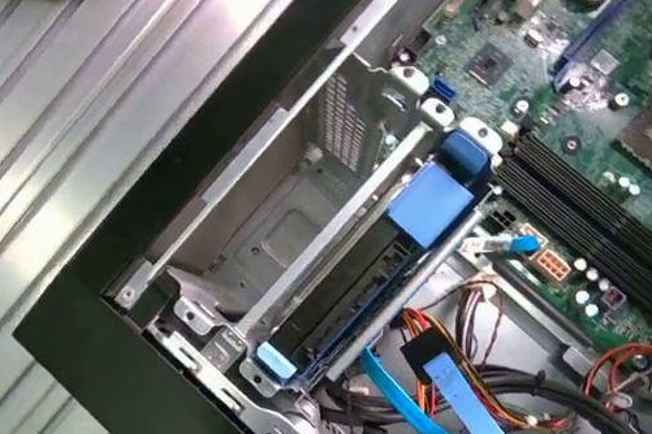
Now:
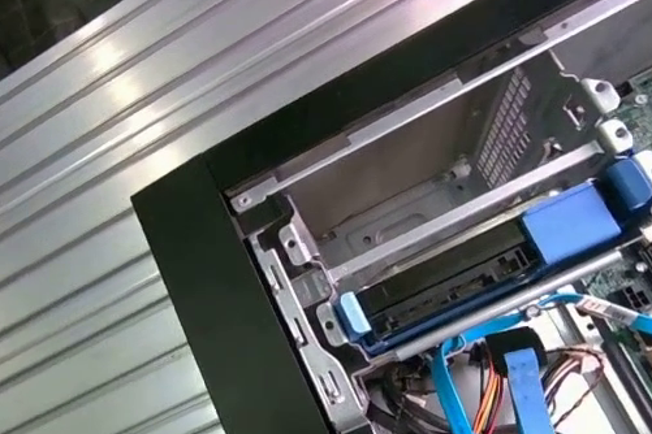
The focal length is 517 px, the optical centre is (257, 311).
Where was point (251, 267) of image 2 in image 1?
[161, 358]
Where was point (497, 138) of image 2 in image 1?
[335, 124]
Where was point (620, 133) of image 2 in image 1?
[439, 109]
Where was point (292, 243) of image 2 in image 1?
[190, 315]
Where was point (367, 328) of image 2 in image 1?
[292, 369]
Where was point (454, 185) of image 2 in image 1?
[313, 170]
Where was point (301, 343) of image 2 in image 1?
[238, 411]
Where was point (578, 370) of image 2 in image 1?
[483, 299]
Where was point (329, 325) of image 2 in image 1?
[257, 379]
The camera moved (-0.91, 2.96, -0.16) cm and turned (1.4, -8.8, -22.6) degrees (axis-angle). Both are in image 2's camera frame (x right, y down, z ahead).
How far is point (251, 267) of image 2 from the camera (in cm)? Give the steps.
Match in image 1: (161, 358)
Lens distortion: small
Without the rotation = (161, 358) rotated by (-1.4, 8.8, 22.6) degrees = (227, 345)
Parallax in y = 345 - 267 = 78 px
Pixels from centre = 345 - 311 = 34 px
Depth = (focal length * move down - pixels from centre * move ahead) / parallax = (517 * 2.96 - 34 * (-0.16)) / 78 = (1530.32 - (-5.44)) / 78 = 1535.76 / 78 = 19.7 cm
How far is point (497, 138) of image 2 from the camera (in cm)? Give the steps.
Match in image 1: (335, 124)
Lens distortion: small
Without the rotation = (335, 124) rotated by (-1.4, 8.8, 22.6) degrees = (483, 191)
Parallax in y = 191 - 138 = 53 px
Pixels from centre = 191 - 311 = -120 px
Depth = (focal length * move down - pixels from centre * move ahead) / parallax = (517 * 2.96 - (-120) * (-0.16)) / 53 = (1530.32 - 19.2) / 53 = 1511.12 / 53 = 28.5 cm
